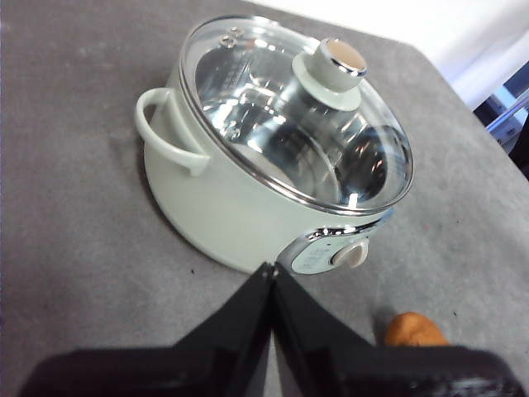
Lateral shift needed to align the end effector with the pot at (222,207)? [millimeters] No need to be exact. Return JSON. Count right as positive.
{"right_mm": -38}
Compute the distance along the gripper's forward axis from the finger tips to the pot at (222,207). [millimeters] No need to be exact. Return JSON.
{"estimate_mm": 160}
